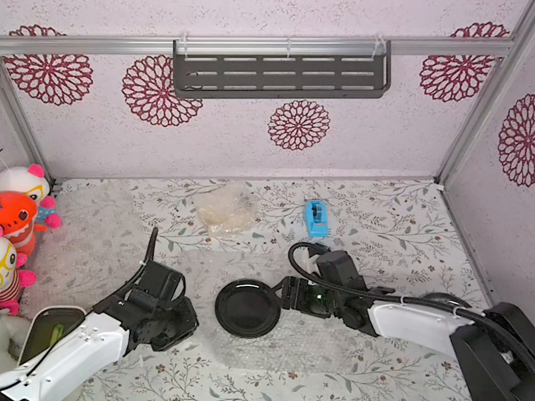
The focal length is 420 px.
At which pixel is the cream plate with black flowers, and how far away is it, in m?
(224, 207), 1.117 m
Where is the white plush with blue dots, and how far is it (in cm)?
(31, 181), 95.9 cm
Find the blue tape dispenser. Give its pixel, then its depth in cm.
(317, 212), 110.6 cm
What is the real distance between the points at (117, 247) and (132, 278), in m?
0.417
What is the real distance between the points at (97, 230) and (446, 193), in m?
1.038
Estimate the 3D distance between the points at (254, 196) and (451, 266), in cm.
54.1
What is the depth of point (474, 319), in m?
0.505
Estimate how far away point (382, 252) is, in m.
1.081
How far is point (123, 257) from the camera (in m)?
1.071
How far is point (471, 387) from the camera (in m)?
0.498
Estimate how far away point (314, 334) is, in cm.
93.4
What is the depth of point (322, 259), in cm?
76.3
